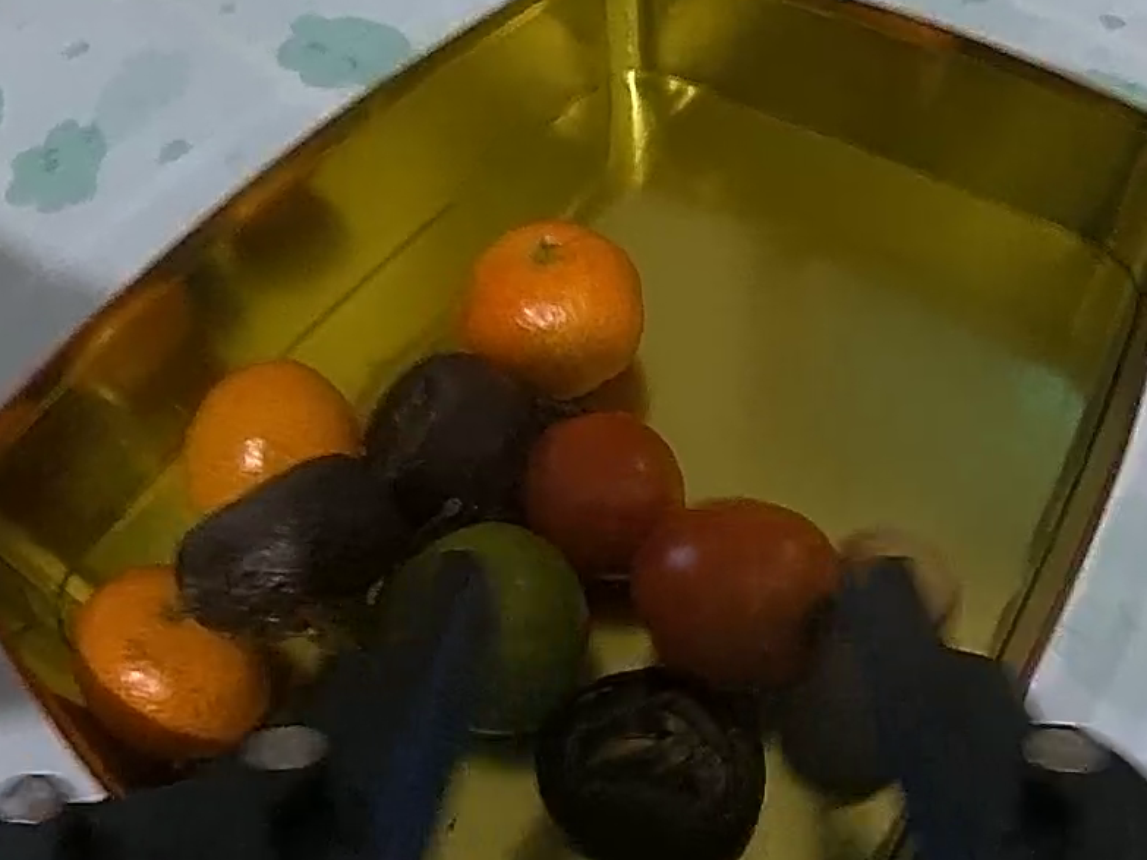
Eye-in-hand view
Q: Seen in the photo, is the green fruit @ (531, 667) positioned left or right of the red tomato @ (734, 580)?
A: Left.
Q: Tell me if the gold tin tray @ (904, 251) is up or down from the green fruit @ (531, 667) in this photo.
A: Up.
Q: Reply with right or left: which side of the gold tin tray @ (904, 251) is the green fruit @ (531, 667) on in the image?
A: Left.
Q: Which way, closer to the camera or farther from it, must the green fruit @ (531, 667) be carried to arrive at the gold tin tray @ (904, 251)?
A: Farther.
